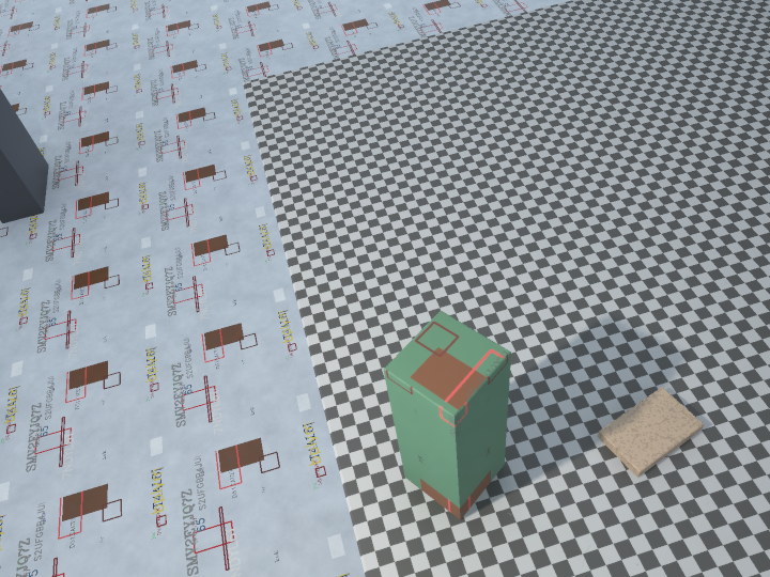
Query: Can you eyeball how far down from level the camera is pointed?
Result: 49°.
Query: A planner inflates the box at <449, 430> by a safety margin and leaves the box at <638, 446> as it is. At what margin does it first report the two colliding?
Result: 3.2 in.
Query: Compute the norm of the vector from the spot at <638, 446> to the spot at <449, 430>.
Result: 8.0 in.
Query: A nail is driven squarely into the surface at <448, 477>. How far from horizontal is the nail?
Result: 0°.
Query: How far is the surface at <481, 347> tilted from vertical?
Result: 90°.
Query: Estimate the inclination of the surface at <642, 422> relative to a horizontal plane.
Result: 0°.
